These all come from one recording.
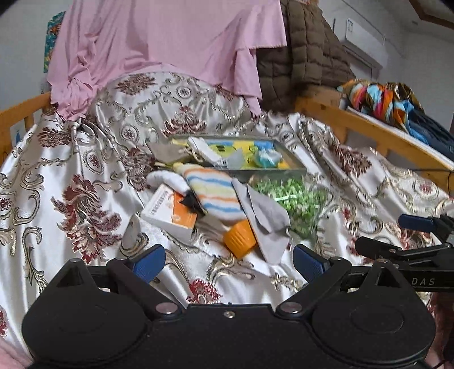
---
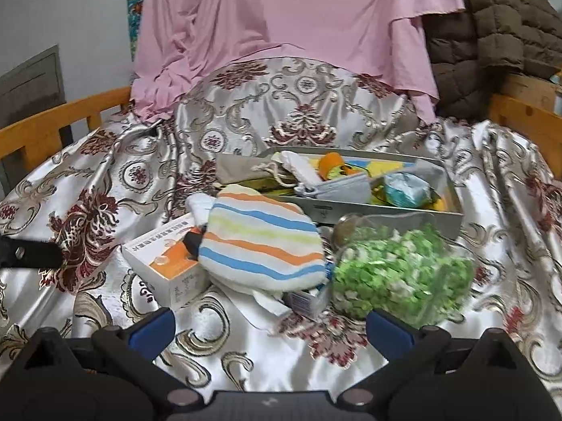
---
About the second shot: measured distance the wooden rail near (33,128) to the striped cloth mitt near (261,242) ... 58.4 centimetres
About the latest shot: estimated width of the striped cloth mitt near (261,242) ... 11.8 centimetres
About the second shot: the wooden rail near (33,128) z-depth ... 45.8 centimetres
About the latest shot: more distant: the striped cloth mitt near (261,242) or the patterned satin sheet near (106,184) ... the patterned satin sheet
